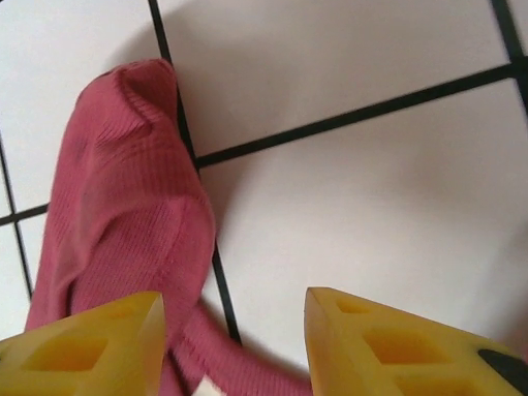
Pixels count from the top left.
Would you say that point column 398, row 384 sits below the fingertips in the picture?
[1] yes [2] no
[1]
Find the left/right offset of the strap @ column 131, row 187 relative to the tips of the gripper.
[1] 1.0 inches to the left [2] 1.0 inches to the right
[1]
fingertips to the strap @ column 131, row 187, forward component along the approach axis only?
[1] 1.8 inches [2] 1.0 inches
[2]
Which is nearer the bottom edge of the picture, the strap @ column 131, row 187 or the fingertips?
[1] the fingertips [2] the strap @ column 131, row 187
[1]
